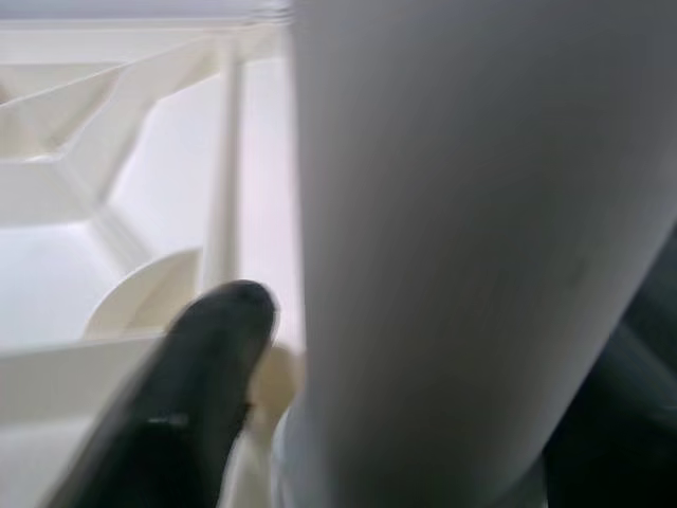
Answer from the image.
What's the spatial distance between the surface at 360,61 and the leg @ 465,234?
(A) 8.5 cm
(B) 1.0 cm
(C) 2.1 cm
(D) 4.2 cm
C
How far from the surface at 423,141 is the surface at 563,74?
1.3 cm
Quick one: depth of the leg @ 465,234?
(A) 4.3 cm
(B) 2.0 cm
A
